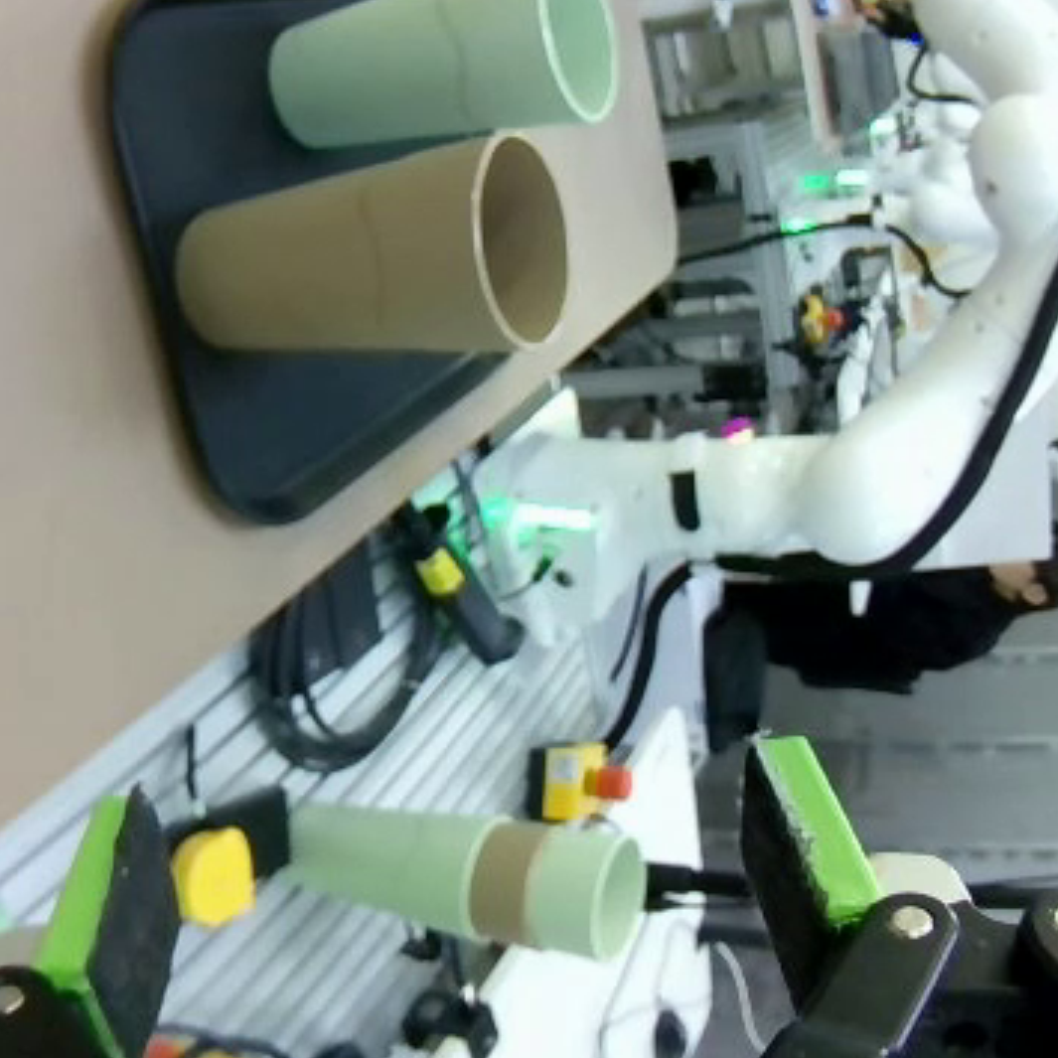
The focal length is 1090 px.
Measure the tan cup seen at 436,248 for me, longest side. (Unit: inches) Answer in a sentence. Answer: The longest visible dimension of the tan cup seen at 436,248 is 6.6 in.
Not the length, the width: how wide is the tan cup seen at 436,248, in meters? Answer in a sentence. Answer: The tan cup seen at 436,248 has a width of 0.072 m.
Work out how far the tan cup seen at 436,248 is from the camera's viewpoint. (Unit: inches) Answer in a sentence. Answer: The tan cup seen at 436,248 lies at roughly 15.4 in from the camera.
